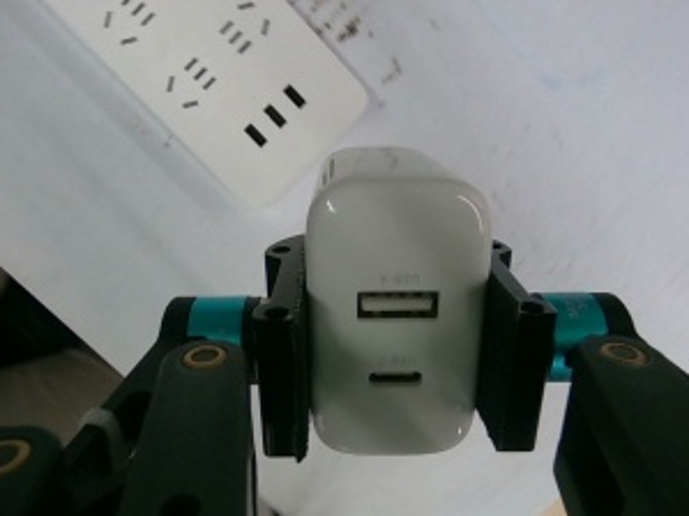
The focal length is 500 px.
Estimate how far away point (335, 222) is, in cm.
8.8
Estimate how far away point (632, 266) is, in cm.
30.7
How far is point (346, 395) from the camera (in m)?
0.098
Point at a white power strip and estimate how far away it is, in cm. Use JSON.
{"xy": [224, 63], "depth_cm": 25.0}
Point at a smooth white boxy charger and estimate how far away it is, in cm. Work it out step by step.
Pixel: (399, 247)
Edges: (309, 300), (482, 300)
Apparent span = 482 − 309 = 173 px
Real span ≈ 3.2 cm
Distance = focal length × real span ÷ apparent span = 500 × 3.2 ÷ 173 = 9.2 cm
